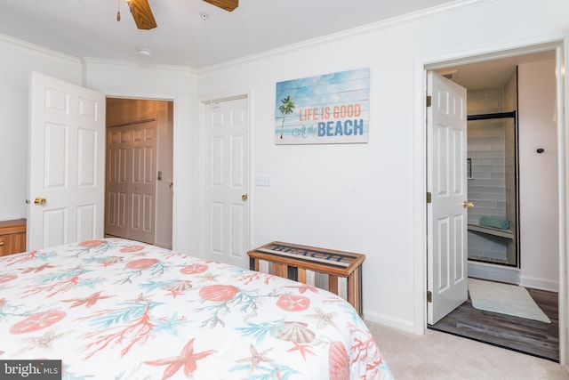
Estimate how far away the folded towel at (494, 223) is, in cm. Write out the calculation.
Edges: (479, 219), (509, 224)
Actual size ≈ 39.1 cm
Size in pixels = √((509 − 479)² + (224 − 219)²) = 30 px
Focal length ≈ 280 px
Depth = focal length × actual size / size in pixels = 280 × 39.1 / 30 = 364.9 cm
